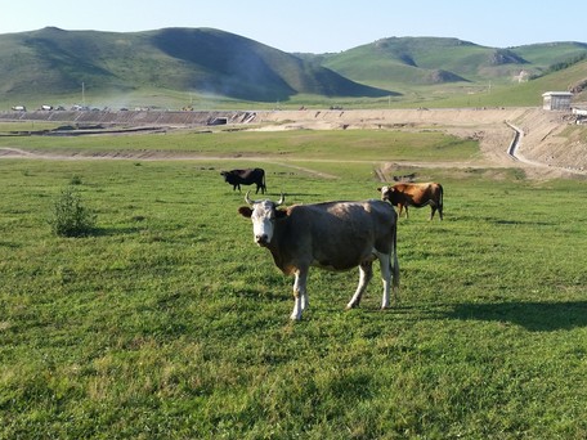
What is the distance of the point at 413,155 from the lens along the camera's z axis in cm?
6514

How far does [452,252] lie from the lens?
1746 cm

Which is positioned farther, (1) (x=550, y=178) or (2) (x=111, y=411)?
(1) (x=550, y=178)

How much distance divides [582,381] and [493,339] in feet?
6.09

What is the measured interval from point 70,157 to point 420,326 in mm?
68650

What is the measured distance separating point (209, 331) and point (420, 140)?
64567mm

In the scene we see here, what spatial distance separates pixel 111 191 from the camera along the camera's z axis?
109 ft

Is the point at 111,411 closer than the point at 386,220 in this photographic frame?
Yes

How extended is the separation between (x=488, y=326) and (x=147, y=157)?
6453 cm

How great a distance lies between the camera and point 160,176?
4320 cm

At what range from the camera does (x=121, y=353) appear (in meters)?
9.32

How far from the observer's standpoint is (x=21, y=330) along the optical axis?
34.4ft

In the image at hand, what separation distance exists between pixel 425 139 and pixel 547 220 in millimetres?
48715

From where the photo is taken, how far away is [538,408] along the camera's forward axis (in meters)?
7.66

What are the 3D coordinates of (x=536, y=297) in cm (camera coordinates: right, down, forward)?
(523, 168, 1292)

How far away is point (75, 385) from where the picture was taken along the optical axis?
26.7 ft

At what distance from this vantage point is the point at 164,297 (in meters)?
12.3

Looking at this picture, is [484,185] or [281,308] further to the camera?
[484,185]

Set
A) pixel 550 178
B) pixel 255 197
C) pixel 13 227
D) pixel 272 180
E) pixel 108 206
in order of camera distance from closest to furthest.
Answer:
pixel 13 227 < pixel 108 206 < pixel 255 197 < pixel 272 180 < pixel 550 178

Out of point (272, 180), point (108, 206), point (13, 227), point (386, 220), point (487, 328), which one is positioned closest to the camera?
point (487, 328)

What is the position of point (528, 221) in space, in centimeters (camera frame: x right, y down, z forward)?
(959, 8, 2448)

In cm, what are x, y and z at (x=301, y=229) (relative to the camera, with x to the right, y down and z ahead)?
(16, 18, 1165)

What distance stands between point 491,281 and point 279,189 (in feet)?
74.4
